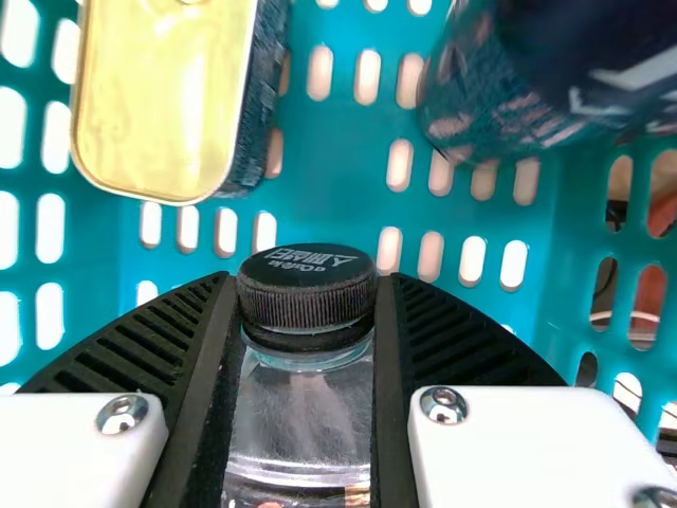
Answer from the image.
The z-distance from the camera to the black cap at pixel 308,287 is 10.6 cm.
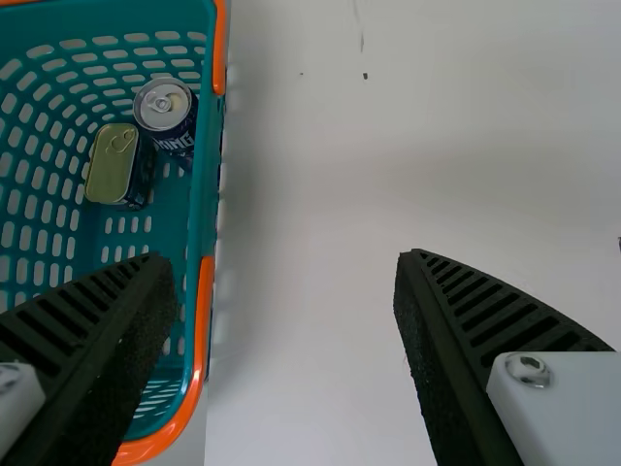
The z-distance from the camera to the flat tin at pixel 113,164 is 44.5 cm.
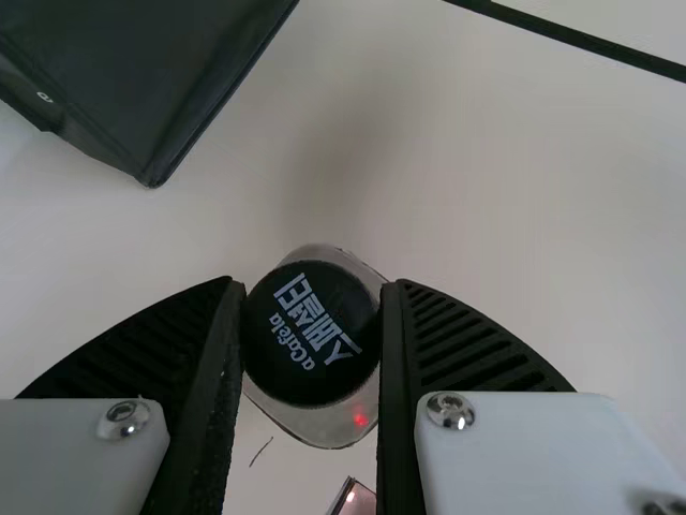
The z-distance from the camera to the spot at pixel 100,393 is 7.8 cm.
